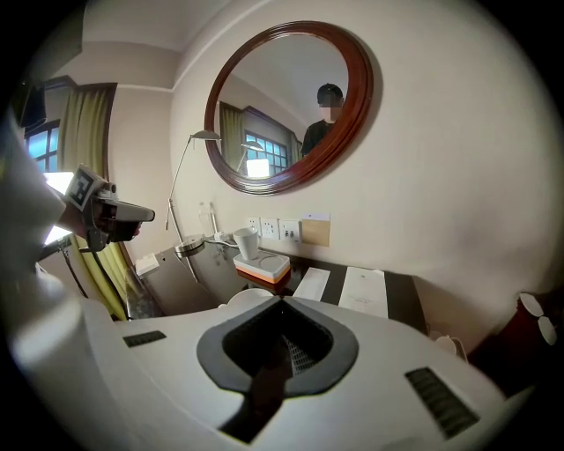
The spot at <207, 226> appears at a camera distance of 77 cm.
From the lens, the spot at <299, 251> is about 51 cm away.
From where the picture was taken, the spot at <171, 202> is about 60 cm away.
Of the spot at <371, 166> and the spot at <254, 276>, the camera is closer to the spot at <371, 166>.
